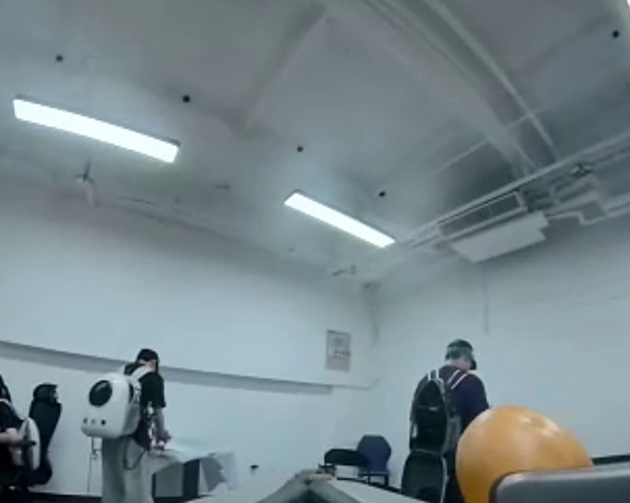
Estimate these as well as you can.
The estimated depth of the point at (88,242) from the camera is 3.24m.
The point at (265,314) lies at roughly 4.20m from the camera.
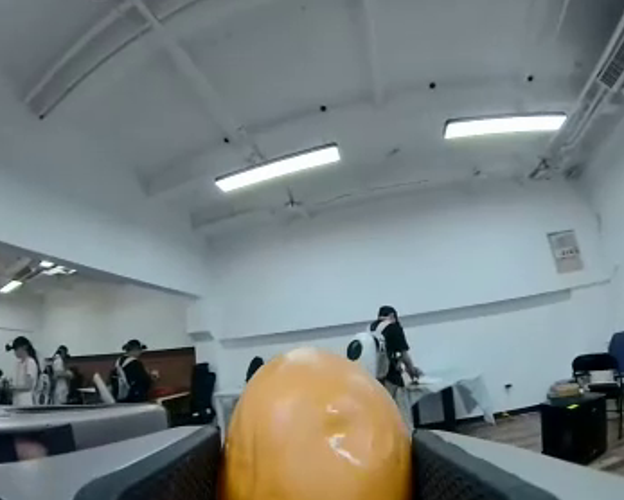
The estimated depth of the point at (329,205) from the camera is 4.40m.
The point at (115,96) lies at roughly 2.32m from the camera.
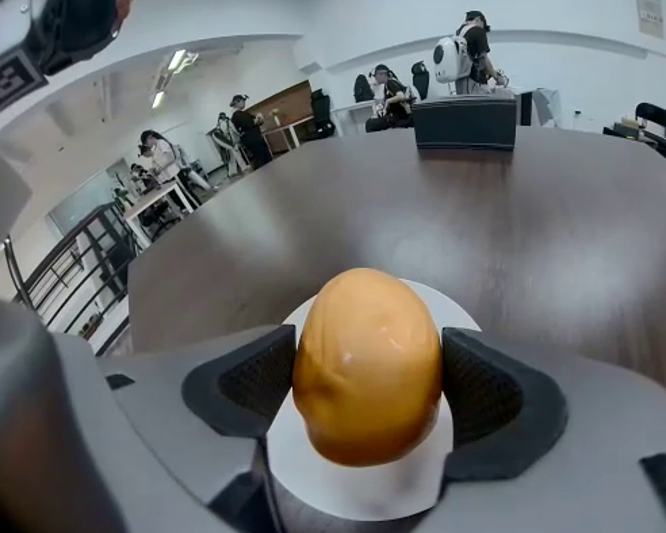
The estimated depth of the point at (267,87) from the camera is 3.78m.
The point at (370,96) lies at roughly 2.73m from the camera.
